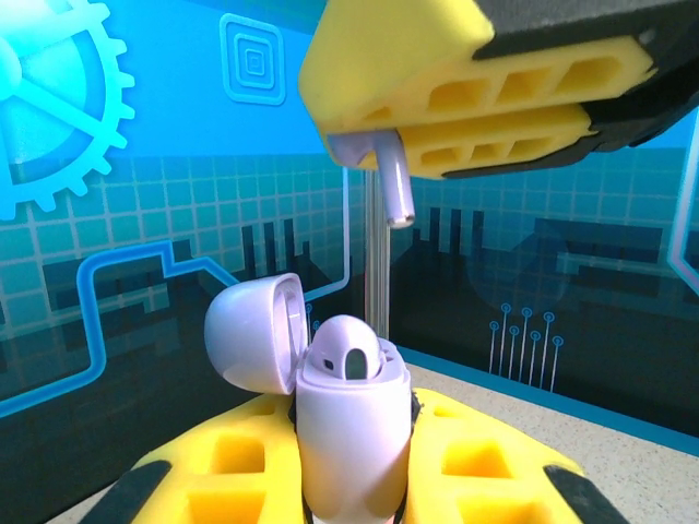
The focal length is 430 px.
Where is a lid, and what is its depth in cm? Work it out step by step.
Position in the image: (256, 328)
Edge pixels: (250, 281), (262, 392)
Size in the image = √((262 − 250)² + (392 − 281)²) = 112 px
Actual size ≈ 2.0 cm
Depth = focal length × actual size ÷ size in the image = 430 × 2.0 ÷ 112 = 7.7 cm
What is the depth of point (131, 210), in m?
0.52
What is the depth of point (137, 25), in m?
0.49
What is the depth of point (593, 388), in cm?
69.4
